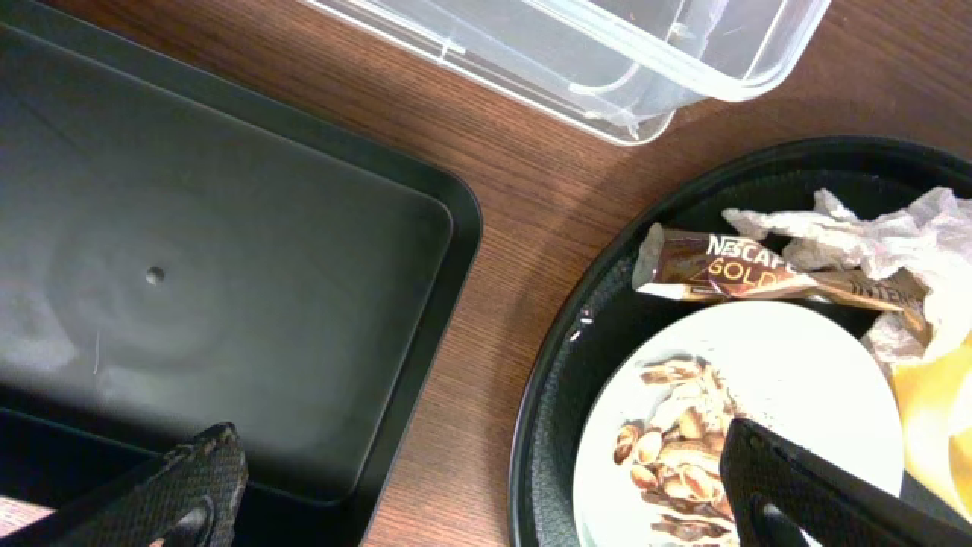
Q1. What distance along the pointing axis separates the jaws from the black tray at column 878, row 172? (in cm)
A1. 20.5 centimeters in the pointing direction.

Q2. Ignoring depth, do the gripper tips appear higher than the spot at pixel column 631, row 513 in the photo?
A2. Yes.

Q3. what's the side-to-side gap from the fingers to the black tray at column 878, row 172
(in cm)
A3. 22.3 centimeters to the right, approximately.

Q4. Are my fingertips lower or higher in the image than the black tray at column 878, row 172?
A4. In the image, the fingertips appear lower than the black tray at column 878, row 172.

